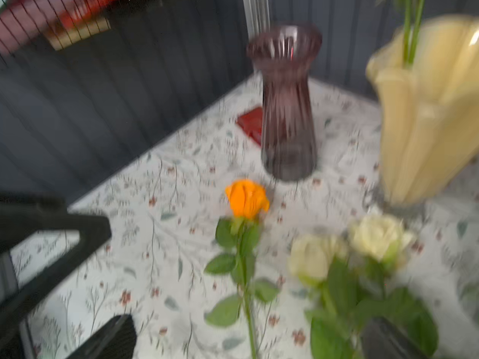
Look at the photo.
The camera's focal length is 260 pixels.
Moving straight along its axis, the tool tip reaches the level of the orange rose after 28.4 centimetres.
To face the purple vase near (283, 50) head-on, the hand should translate 4.2 centimetres right and 8.3 centimetres up.
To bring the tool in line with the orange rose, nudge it left.
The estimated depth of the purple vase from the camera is 35.3 centimetres.
